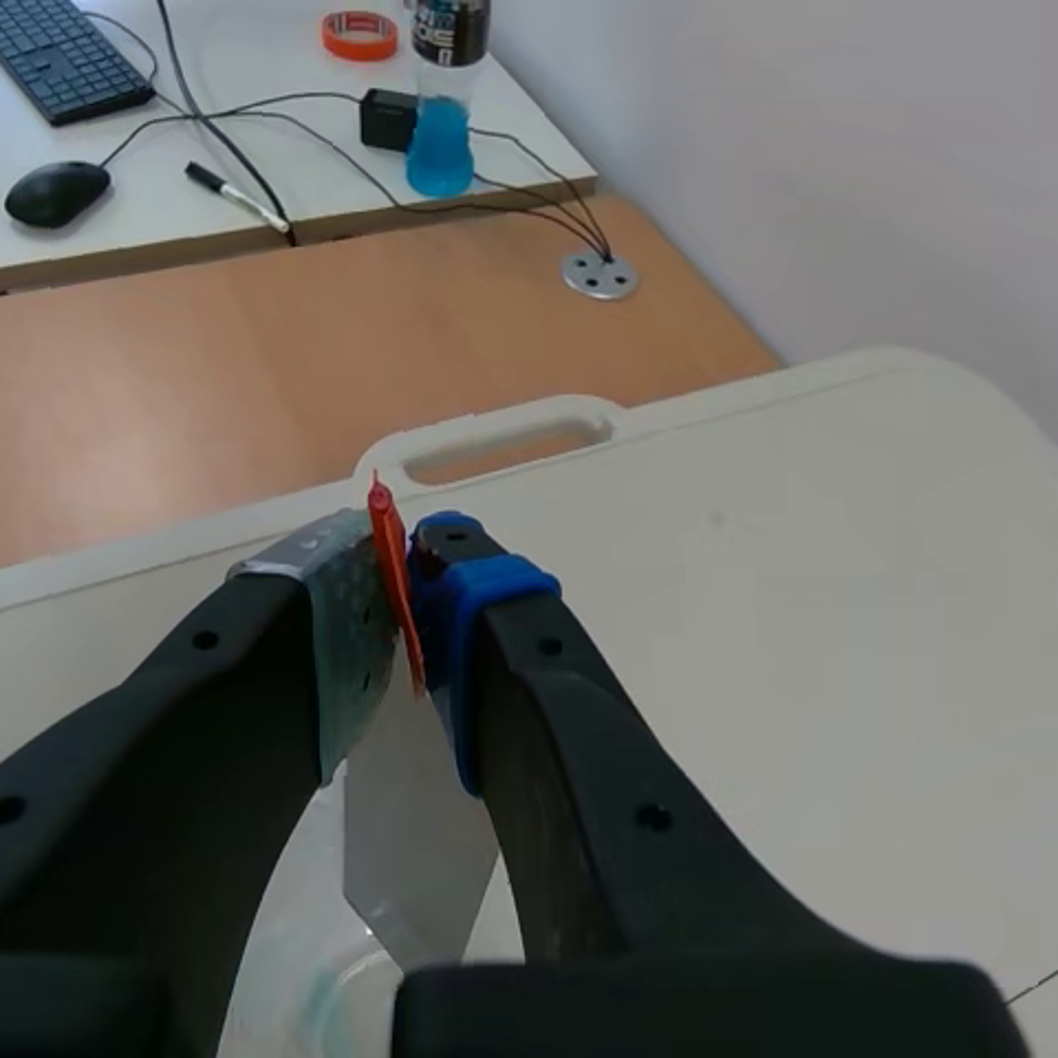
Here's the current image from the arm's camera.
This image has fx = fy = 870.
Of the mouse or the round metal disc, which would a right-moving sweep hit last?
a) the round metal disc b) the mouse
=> a) the round metal disc
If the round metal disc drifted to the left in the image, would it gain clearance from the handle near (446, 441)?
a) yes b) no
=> b) no
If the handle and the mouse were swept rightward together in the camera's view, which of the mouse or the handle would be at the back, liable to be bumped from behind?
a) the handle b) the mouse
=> b) the mouse
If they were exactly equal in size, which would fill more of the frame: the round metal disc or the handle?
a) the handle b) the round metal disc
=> a) the handle
